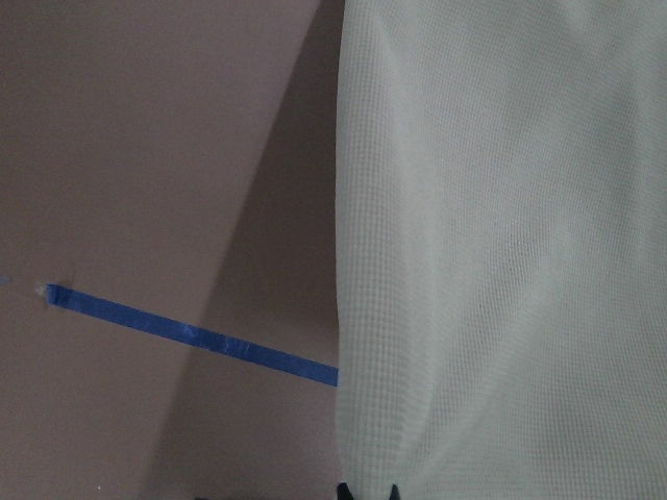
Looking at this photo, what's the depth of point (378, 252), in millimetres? 169 mm.
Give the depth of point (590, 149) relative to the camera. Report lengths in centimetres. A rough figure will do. 28 cm.
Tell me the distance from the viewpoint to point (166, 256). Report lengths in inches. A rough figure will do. 10 in.
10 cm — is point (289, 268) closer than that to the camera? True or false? False.
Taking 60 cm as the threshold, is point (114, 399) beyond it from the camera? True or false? False.
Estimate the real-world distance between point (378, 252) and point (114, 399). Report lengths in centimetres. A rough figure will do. 17 cm.
